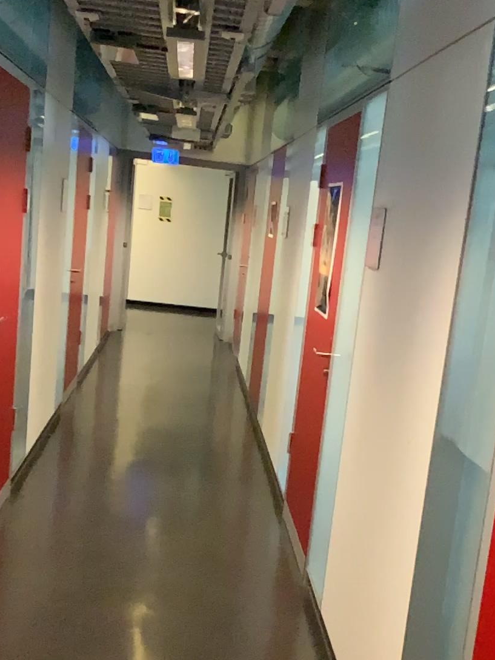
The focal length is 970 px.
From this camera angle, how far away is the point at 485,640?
1.98 metres

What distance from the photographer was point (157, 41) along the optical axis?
4.18 meters

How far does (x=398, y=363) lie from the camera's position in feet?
10.5

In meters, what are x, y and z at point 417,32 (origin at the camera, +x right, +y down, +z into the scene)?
(0.52, -0.90, 3.00)

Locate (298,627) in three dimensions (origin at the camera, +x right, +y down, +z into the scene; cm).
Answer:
(21, 120, 383)

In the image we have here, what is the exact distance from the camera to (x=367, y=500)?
3.26 meters

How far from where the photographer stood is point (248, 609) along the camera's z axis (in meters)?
3.96

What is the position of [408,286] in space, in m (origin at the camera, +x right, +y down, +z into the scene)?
(0.52, -0.14, 3.11)

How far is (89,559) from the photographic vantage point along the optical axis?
14.3ft

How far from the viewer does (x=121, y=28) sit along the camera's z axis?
3.99m

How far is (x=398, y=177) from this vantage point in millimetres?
3192

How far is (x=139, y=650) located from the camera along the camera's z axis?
3496 millimetres
